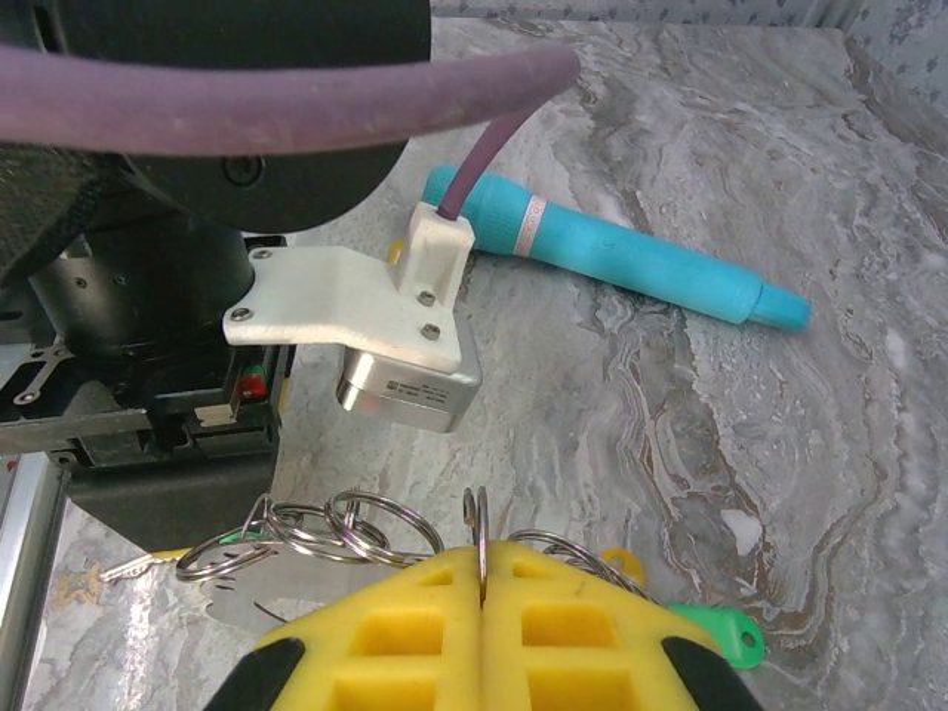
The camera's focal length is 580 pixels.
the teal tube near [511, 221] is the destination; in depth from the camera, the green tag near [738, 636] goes farther
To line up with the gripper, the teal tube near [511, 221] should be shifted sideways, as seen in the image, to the left.
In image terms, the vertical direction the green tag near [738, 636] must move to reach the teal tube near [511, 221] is up.
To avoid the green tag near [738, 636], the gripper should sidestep left.
